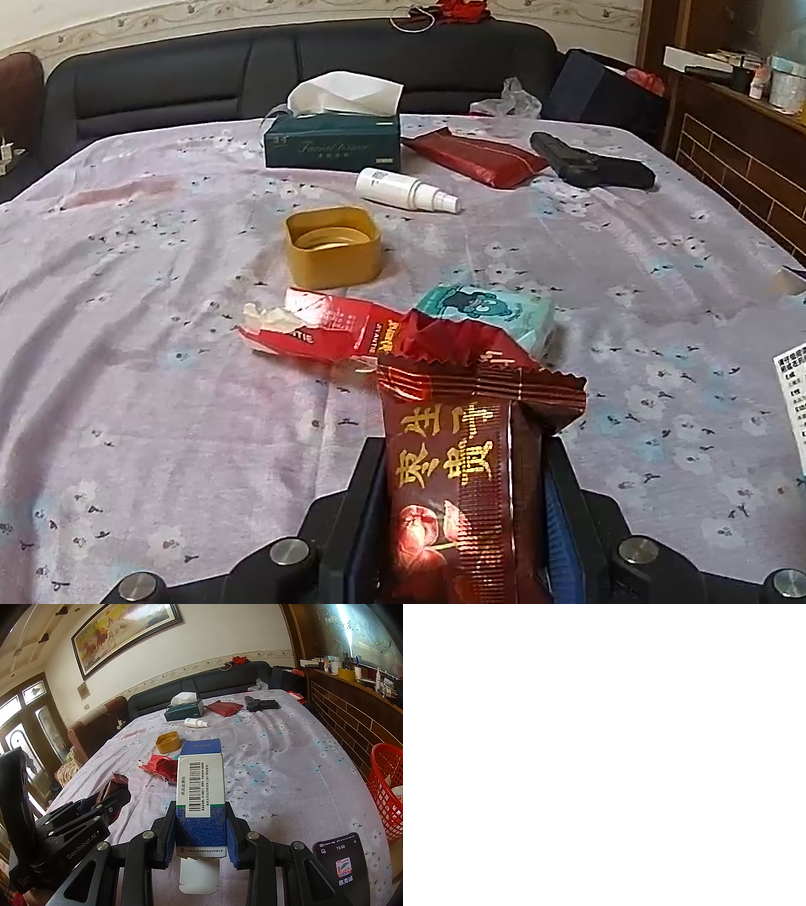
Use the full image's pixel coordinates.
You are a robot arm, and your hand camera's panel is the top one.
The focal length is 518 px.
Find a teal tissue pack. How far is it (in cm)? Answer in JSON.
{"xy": [488, 311], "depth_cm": 28.3}
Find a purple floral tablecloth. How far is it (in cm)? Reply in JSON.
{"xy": [47, 348], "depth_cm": 25.2}
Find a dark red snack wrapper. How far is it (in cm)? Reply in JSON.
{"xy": [458, 516], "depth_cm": 9.2}
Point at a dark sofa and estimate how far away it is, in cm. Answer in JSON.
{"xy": [299, 70], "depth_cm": 137.4}
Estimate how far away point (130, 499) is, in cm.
18.5
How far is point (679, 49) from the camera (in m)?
1.186
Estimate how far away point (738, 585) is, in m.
0.070
